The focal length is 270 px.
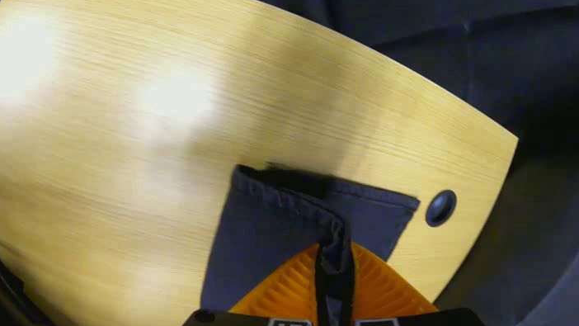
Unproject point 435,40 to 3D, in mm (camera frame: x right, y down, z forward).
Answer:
(320, -314, 470)

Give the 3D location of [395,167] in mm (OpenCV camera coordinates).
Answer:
(106, 7, 250)

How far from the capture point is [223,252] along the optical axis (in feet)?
0.74

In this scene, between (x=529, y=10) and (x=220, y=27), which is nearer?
(x=220, y=27)

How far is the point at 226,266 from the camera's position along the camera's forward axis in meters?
0.23

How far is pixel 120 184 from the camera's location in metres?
0.19

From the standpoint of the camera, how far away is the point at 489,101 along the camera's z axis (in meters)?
0.43

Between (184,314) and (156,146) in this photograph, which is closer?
(156,146)

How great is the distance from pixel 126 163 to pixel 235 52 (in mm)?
133

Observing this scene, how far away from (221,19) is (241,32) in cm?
2.0

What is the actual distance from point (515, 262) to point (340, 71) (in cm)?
41.2

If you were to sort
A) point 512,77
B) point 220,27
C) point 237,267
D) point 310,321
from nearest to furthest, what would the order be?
1. point 310,321
2. point 220,27
3. point 237,267
4. point 512,77

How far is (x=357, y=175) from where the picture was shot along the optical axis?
0.24 metres

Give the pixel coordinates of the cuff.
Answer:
(330, 234)

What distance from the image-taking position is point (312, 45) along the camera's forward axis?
0.625 ft

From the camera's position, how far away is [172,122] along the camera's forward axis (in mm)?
188

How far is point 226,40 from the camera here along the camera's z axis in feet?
0.57

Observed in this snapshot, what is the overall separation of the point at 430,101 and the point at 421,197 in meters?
0.13
